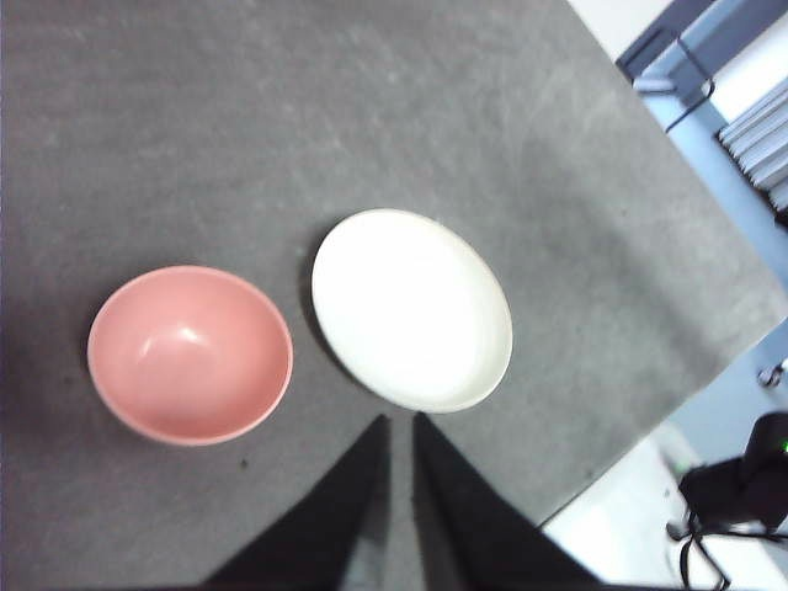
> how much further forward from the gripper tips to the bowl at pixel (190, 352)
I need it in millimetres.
256 mm forward.
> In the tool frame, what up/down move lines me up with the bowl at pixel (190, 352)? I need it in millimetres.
Move the gripper 107 mm down.
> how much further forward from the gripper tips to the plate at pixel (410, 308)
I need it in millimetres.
378 mm forward.
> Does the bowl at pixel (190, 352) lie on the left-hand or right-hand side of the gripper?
My answer: left.
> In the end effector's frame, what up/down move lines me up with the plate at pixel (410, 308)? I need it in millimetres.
Move the gripper 122 mm down.
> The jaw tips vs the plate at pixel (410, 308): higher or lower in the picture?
The jaw tips are lower in the picture.
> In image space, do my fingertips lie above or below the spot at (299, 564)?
In the shot, the fingertips are above the spot at (299, 564).
